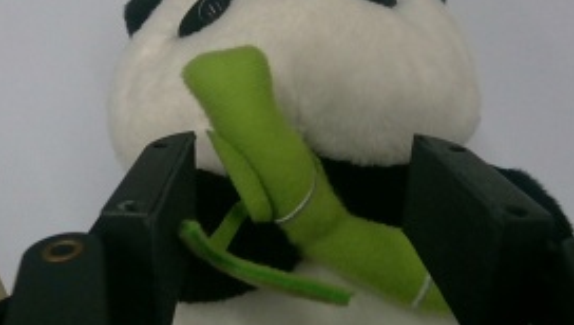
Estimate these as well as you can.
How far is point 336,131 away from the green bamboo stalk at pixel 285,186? roughly 2.9 cm
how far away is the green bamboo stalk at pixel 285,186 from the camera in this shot 12.0 cm, roughly.
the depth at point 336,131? 13.9 cm, roughly.
